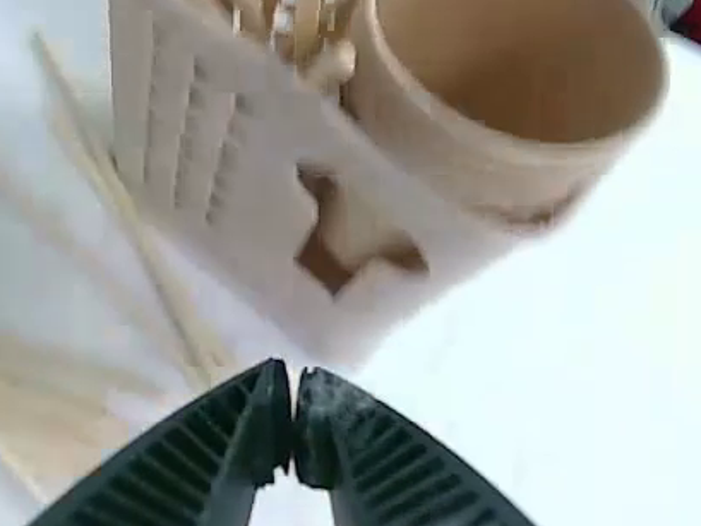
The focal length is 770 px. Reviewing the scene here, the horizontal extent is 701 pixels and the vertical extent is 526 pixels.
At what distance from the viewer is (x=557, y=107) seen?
0.758 feet

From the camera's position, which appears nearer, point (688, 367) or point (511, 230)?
point (511, 230)

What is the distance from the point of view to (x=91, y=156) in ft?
1.088

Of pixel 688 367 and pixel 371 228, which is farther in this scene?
pixel 688 367

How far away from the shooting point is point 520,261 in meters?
0.375

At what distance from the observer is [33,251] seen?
1.019 feet

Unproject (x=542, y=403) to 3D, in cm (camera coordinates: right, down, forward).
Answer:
(8.6, 6.3, 35.1)

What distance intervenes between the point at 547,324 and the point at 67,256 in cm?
21.7

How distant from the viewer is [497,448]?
0.337m

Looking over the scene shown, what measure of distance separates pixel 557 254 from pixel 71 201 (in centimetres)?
22.8

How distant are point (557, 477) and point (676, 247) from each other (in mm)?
144

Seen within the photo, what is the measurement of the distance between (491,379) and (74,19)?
0.826ft

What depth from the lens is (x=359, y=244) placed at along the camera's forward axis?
242 mm

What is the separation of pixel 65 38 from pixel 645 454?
325 millimetres

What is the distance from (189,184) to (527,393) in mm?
178

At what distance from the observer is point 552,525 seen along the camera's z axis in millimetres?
332

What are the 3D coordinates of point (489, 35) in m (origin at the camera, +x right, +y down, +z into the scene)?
(0.042, -0.068, 0.232)

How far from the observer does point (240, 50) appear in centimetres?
19.1

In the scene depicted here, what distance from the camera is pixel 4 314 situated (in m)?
0.299

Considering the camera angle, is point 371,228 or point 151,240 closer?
point 371,228

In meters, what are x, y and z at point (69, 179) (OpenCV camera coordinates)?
(-0.119, -0.036, 0.325)
